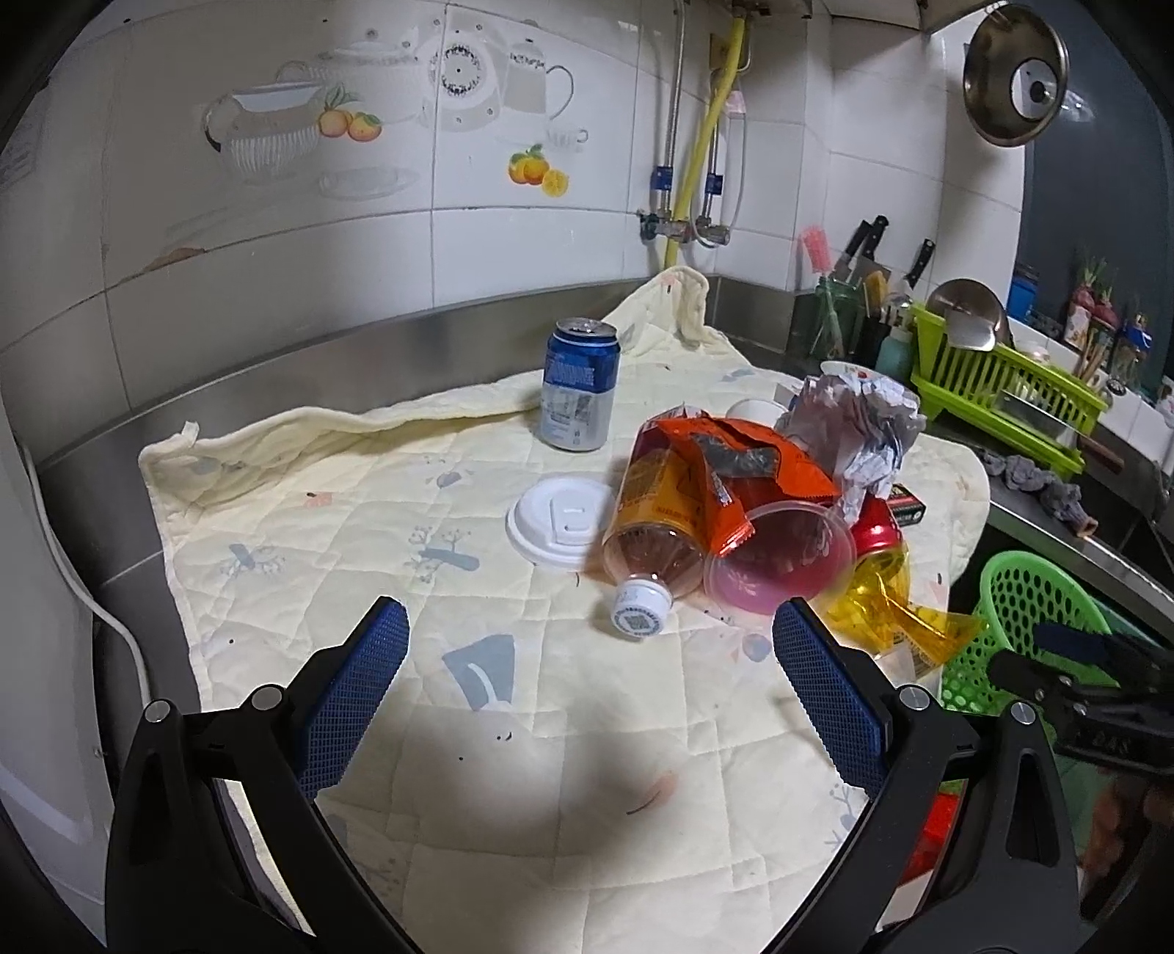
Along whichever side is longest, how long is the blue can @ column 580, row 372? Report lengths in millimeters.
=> 119
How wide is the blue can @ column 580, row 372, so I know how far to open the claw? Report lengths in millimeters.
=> 63
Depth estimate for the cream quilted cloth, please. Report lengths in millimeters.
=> 169
